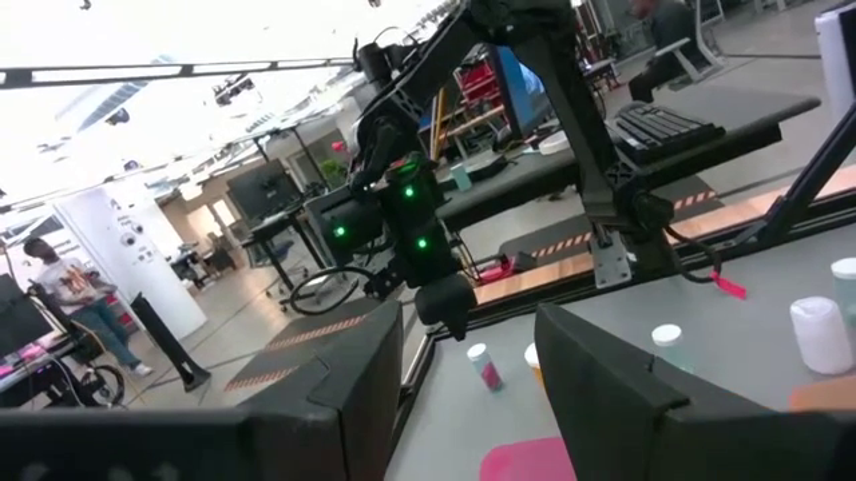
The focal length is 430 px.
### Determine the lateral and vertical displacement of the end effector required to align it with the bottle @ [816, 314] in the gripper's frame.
The gripper should go 31.0 centimeters to the right and 12.2 centimeters down.

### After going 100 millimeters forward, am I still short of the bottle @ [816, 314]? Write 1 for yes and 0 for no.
1

